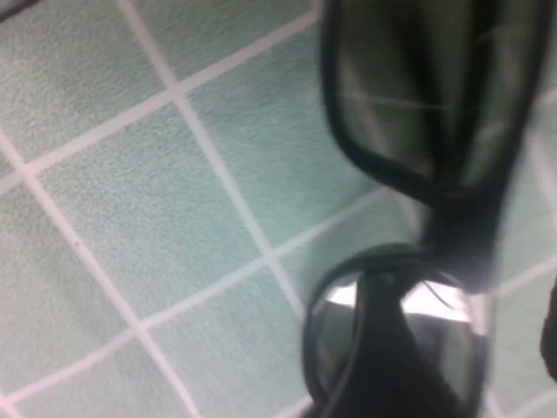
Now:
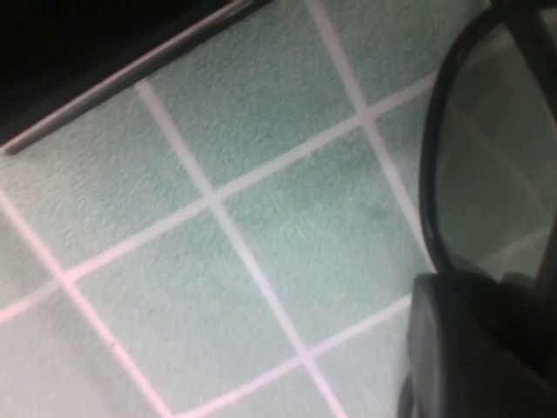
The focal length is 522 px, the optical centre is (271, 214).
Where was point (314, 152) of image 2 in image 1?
[274, 47]
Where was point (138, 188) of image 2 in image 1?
[102, 77]
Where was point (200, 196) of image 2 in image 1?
[164, 88]
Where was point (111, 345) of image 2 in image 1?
[75, 243]
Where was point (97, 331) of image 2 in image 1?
[60, 228]
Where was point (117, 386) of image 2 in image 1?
[82, 287]
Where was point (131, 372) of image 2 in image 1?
[96, 272]
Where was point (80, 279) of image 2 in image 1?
[42, 173]
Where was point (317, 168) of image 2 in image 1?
[278, 62]
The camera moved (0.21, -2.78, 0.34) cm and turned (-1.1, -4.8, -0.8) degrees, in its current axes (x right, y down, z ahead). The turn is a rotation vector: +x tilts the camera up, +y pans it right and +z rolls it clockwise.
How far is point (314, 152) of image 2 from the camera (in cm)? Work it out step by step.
Same point in image 1: (274, 47)
Lens distortion: small
With the camera's turn undone = (274, 47) rotated by (1.1, 4.8, 0.8) degrees = (320, 36)
Shift in y = 36 - 152 = -116 px
Pixels from centre = 36 - 214 = -178 px
Depth = (focal length * move down - pixels from centre * move ahead) / shift = (522 * (-2.78) - (-178) * 0.34) / (-116) = (-1451.16 - (-60.52)) / (-116) = -1390.64 / (-116) = 12.0 cm
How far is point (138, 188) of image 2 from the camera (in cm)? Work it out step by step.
Same point in image 1: (102, 77)
Lens distortion: small
With the camera's turn undone = (102, 77) rotated by (1.1, 4.8, 0.8) degrees = (150, 68)
Shift in y = 68 - 188 = -120 px
Pixels from centre = 68 - 214 = -146 px
Depth = (focal length * move down - pixels from centre * move ahead) / shift = (522 * (-2.78) - (-146) * 0.34) / (-120) = (-1451.16 - (-49.64)) / (-120) = -1401.52 / (-120) = 11.7 cm
